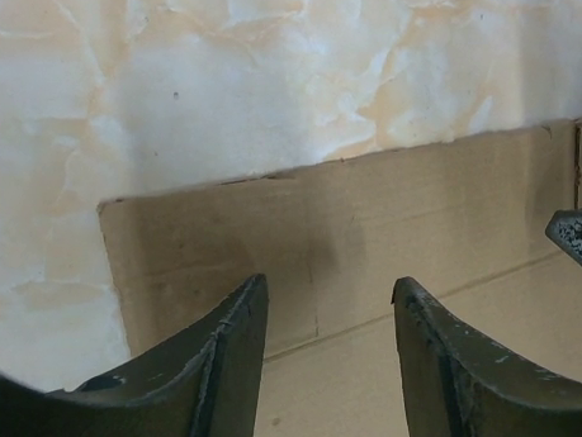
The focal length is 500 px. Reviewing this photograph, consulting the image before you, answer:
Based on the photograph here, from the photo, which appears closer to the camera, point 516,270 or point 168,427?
point 168,427

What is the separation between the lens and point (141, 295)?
0.144m

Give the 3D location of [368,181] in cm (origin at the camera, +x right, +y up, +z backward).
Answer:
(2.7, 1.3, -17.0)

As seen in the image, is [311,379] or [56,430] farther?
[311,379]

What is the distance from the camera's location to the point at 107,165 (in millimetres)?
136

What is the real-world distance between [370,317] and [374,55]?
0.300 ft

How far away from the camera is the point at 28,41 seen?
0.413 feet

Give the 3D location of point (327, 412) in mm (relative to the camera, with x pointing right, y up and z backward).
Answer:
(13, -69, -175)

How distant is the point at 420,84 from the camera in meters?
0.173

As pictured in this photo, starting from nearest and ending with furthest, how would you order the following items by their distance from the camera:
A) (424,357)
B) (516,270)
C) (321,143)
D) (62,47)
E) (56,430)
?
(56,430), (424,357), (62,47), (321,143), (516,270)

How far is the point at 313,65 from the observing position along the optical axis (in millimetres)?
156

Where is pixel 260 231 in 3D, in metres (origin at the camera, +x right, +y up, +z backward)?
(-0.009, -0.004, -0.156)

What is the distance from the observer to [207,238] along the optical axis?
150 millimetres

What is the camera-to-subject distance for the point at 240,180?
152 millimetres

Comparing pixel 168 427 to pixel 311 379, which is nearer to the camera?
pixel 168 427

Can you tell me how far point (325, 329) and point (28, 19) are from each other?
12.3cm

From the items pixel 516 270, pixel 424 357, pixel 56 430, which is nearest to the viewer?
pixel 56 430

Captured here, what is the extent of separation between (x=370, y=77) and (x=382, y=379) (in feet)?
0.360

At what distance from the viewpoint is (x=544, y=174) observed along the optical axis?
205mm

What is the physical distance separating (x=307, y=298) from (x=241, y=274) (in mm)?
25

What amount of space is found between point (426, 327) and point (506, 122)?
0.406 feet

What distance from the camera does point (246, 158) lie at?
0.497 ft

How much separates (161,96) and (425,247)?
106 millimetres
